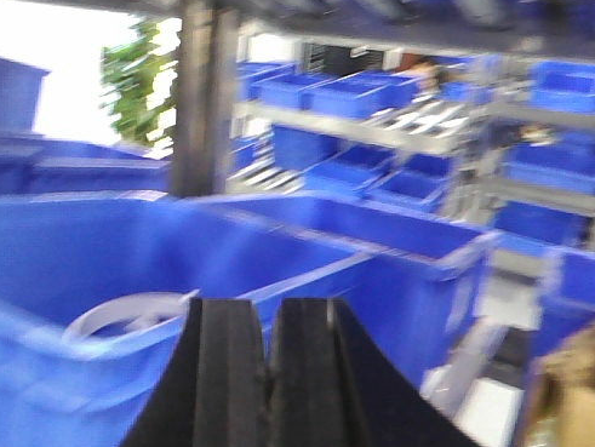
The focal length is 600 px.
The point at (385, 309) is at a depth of 65.7 cm.
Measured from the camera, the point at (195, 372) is 9.4 cm away.
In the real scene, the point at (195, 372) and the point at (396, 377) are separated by 3.1 cm, point to point.
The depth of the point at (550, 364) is 32.1 cm.
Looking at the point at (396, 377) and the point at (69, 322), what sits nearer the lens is the point at (396, 377).
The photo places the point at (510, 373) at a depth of 98.6 cm.
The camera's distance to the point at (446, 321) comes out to 72.7 cm.
